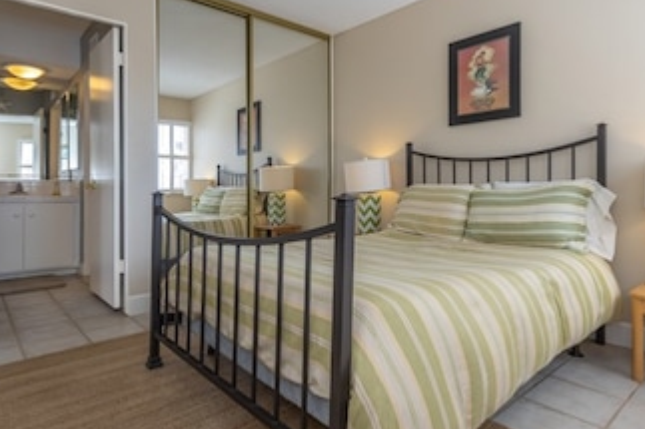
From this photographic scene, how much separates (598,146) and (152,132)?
9.82ft

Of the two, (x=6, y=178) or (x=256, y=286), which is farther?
(x=6, y=178)

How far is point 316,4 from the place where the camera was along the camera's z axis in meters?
3.61

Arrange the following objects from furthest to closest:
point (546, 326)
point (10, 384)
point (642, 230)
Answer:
point (642, 230) → point (10, 384) → point (546, 326)

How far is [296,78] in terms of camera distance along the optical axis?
4.19m

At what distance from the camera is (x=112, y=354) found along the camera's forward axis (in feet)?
8.05

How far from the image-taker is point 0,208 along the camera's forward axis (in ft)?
13.6

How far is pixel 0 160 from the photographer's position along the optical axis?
4510 mm

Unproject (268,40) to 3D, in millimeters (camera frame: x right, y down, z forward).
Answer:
(-515, -1675, 3949)

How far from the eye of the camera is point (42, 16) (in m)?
3.51

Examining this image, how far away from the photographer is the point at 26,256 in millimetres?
4281

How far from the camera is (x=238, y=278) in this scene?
65.0 inches

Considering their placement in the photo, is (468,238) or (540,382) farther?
(468,238)

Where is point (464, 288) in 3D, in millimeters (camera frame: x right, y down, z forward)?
(493, 245, 1524)

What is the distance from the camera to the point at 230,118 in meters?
3.82

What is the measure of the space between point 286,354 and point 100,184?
263 centimetres

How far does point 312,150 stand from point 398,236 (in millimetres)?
1716

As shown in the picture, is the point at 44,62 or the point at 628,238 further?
the point at 44,62

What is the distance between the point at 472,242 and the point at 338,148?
2065mm

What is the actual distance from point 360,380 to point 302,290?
418 millimetres

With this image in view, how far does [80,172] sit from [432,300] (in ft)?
14.0

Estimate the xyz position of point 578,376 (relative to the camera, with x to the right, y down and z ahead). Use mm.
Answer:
(1270, 786, 2214)

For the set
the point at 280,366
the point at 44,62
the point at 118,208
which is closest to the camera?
the point at 280,366
